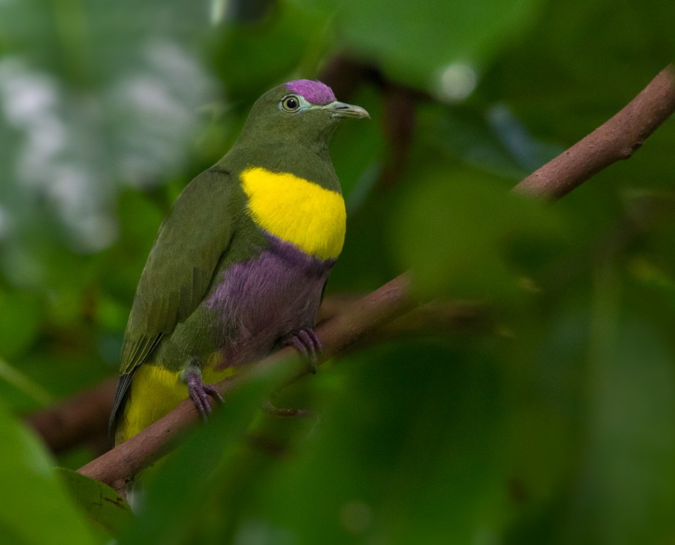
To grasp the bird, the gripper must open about 8.3 centimeters.
